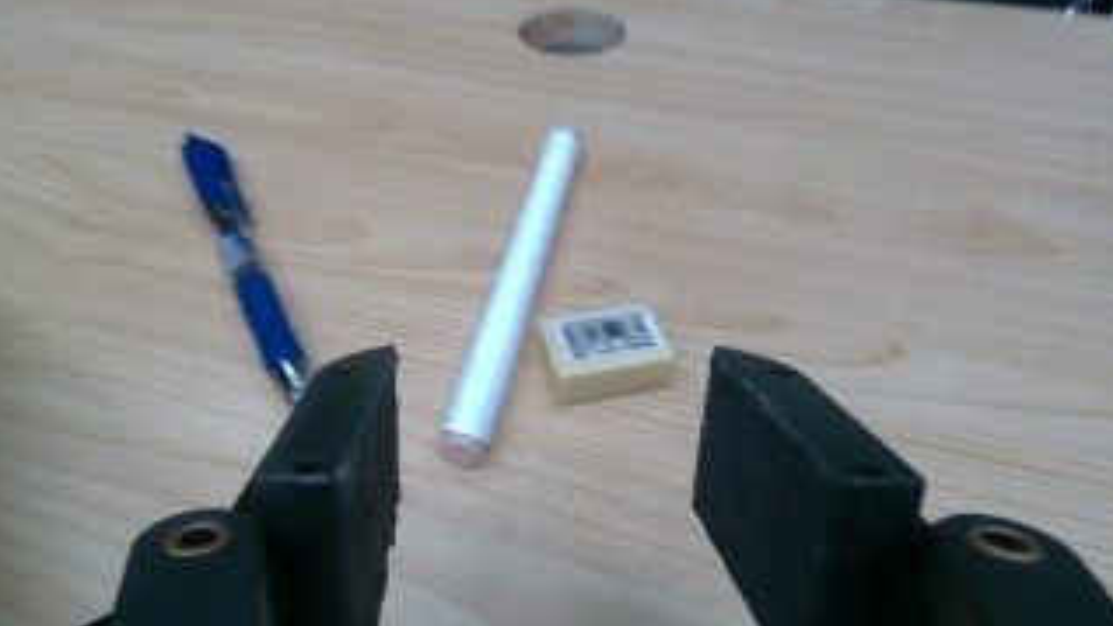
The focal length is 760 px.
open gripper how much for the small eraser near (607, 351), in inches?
about 0.9 inches
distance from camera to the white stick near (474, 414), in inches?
about 7.4 inches
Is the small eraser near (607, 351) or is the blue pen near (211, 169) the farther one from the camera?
the blue pen
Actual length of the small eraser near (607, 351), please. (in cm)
about 3.3 centimeters
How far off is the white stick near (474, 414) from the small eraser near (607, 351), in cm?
about 3.9 centimeters
